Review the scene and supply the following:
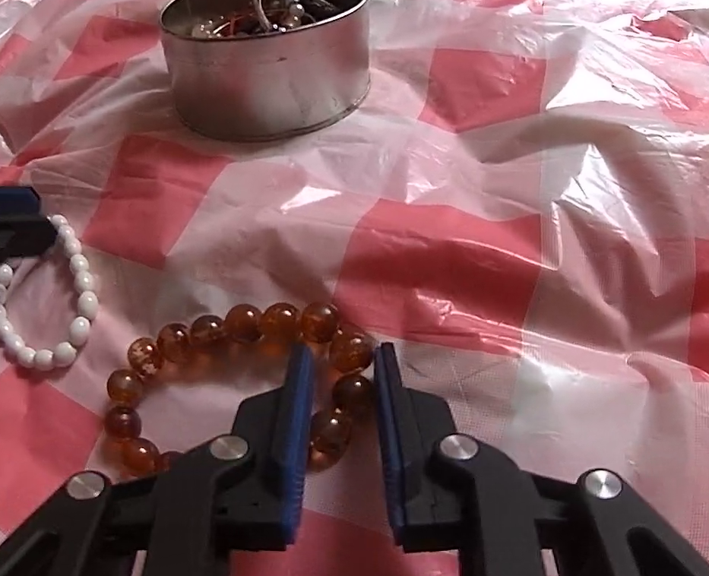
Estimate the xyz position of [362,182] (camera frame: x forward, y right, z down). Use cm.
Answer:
(16.3, 0.3, -3.7)

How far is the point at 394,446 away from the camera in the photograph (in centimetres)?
8.4

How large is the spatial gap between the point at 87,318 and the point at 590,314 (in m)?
0.17

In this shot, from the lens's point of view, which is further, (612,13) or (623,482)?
(612,13)

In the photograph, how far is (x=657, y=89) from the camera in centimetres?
17.4

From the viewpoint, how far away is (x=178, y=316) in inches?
5.55

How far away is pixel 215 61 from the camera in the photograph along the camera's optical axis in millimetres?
159

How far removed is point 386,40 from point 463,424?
0.649 feet

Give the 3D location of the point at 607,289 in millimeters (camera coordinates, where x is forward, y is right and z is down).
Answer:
(130, 78, 2)

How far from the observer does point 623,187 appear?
5.55 inches

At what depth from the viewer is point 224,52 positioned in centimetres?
15.5

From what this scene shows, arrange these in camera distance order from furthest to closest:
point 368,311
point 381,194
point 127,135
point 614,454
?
point 127,135 → point 381,194 → point 368,311 → point 614,454

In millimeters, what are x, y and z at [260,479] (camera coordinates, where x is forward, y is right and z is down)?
(76, -16, 34)

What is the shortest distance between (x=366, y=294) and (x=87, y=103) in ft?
0.64

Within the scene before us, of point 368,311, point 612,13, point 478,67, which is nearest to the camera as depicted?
point 368,311

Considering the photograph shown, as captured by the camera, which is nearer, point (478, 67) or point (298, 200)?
point (298, 200)

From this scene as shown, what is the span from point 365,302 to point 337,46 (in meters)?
0.11

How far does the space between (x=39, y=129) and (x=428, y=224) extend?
0.23 metres

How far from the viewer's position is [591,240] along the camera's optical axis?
0.14 metres

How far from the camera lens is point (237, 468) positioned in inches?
2.94

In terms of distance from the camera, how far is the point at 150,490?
2.91 inches

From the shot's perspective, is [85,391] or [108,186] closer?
[85,391]

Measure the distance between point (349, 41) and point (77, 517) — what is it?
0.598 feet
